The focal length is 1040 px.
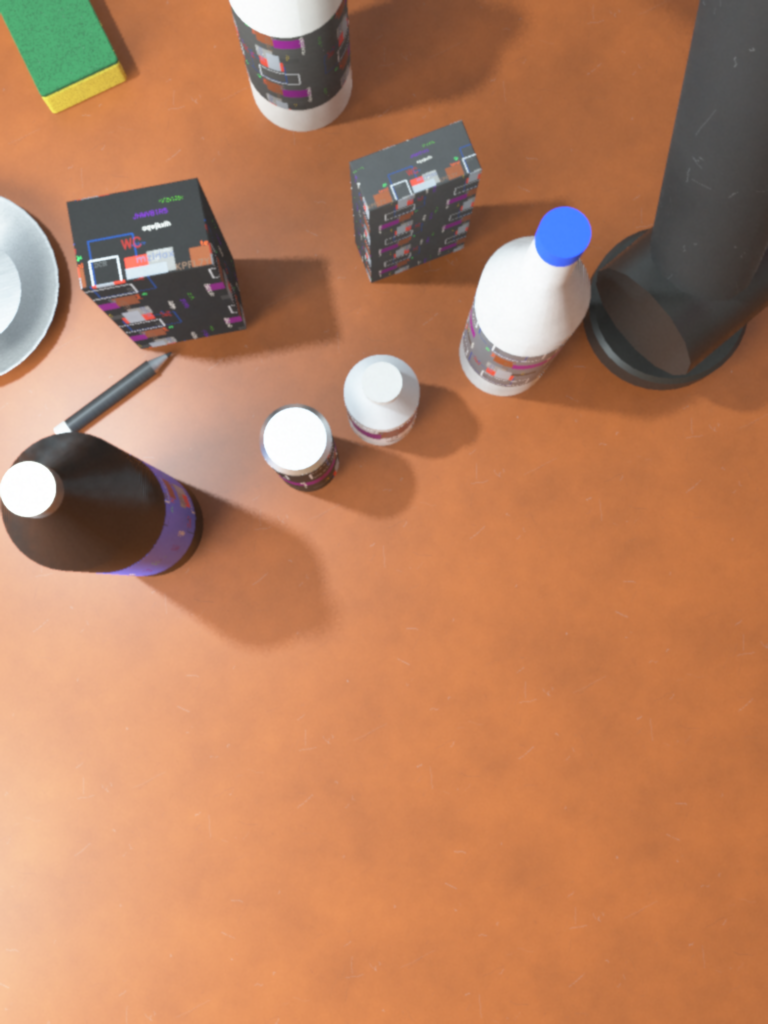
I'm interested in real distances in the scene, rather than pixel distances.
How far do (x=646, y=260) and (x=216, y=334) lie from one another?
1.196 feet

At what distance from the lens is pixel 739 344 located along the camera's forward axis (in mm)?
865

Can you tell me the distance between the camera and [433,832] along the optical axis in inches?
34.06

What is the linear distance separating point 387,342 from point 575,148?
239 millimetres

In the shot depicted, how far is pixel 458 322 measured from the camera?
89.8cm

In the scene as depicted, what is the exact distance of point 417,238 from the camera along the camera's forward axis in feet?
2.72

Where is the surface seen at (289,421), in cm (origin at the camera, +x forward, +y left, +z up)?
(75.6, 6.9, 6.6)

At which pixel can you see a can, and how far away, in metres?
[300,447], 0.754 metres

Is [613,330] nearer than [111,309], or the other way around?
[111,309]

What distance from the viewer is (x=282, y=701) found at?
87.3 cm

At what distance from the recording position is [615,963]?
0.86 metres

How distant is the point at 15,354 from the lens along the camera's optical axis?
87.7 cm

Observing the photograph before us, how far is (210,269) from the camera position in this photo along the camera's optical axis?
72.7 cm

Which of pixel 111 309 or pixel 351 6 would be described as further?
pixel 351 6

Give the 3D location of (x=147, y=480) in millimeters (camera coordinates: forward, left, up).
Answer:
(687, 156, 21)

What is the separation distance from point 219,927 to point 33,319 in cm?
53.3

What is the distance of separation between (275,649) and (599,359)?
1.217 feet

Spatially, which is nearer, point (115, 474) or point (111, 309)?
point (115, 474)
